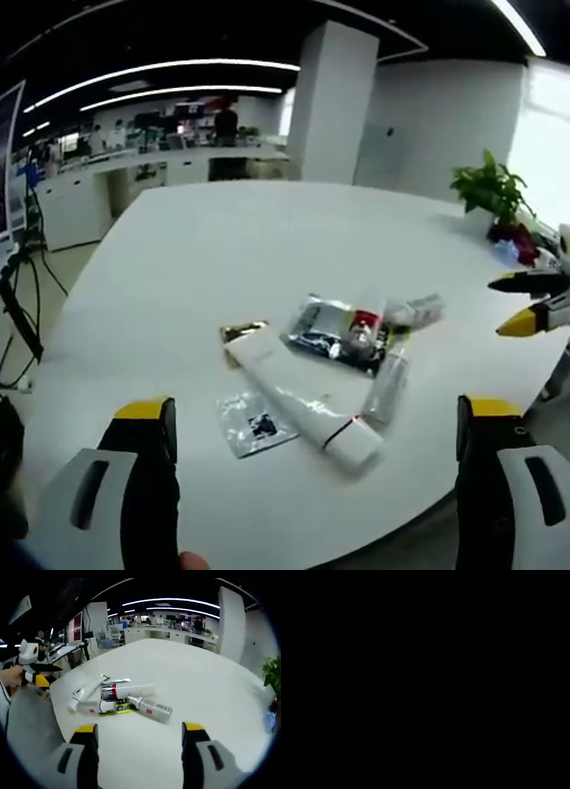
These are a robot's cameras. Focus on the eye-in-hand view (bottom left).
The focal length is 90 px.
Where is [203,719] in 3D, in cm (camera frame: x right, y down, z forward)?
(17.5, 10.0, 19.6)

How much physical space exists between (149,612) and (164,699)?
5908mm

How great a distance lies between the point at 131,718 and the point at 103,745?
0.327ft

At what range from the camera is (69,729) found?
0.181m

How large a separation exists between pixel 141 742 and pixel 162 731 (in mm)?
56

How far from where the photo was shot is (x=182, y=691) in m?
0.293

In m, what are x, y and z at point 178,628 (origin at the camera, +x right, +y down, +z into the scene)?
(1.446, -2.018, 2.742)

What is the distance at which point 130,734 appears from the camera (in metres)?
0.188

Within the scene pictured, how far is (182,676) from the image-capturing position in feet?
1.198

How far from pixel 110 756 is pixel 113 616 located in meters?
5.929

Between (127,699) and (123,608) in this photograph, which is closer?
(127,699)

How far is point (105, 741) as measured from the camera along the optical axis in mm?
171

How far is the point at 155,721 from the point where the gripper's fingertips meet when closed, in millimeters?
98

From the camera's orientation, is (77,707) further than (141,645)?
No

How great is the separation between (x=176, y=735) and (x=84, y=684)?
15.10 inches

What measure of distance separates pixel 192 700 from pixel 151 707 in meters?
0.143

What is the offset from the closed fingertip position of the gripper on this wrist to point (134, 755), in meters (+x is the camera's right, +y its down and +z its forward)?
(-0.022, 0.094, 0.018)

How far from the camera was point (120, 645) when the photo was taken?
337.9cm

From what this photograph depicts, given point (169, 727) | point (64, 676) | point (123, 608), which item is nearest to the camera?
point (169, 727)

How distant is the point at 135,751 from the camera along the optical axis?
153mm

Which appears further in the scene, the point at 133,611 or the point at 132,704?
the point at 133,611

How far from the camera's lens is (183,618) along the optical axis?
341.4 centimetres

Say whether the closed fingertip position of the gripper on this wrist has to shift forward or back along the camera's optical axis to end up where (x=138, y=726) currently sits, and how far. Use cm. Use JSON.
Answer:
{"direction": "forward", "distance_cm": 7.6}

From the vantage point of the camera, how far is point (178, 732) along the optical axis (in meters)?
0.181

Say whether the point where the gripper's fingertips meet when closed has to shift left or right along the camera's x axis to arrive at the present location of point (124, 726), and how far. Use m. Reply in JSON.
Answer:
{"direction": "left", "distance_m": 0.047}

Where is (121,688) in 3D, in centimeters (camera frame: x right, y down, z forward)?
(-5.2, 1.4, 26.1)

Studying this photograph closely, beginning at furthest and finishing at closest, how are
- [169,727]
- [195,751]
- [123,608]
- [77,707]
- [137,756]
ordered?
1. [123,608]
2. [77,707]
3. [169,727]
4. [137,756]
5. [195,751]
